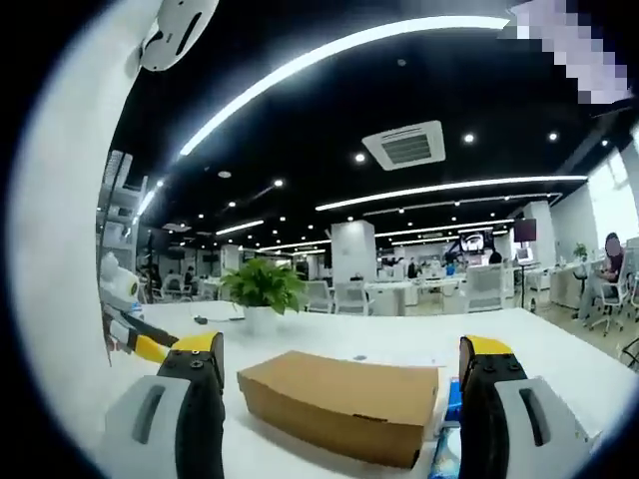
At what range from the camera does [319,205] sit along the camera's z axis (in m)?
4.589

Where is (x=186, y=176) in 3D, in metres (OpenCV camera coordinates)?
(-2.555, -1.151, 2.821)

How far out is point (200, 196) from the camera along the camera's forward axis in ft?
11.840

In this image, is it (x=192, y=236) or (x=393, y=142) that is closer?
(x=393, y=142)

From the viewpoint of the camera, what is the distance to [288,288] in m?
0.834

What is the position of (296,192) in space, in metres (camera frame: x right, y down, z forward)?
(-0.752, -0.983, 3.933)

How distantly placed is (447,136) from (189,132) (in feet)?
10.843

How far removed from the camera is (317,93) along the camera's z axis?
169.5cm

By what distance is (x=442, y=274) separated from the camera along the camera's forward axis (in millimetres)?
4990

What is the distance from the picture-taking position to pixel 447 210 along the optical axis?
5.200 m

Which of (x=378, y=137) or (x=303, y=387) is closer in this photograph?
(x=303, y=387)

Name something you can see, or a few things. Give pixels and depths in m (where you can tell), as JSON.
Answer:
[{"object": "blue pack", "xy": [450, 419]}, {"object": "box", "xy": [339, 405], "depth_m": 0.200}, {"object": "plant", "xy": [262, 290], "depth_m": 0.768}]

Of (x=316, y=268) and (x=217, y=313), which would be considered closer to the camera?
(x=217, y=313)

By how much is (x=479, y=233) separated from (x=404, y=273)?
9.807ft

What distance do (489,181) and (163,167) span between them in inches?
228.26

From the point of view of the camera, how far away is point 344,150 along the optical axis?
271.0 cm

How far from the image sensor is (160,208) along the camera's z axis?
3.730m

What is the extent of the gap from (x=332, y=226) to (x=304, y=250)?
1.119 m
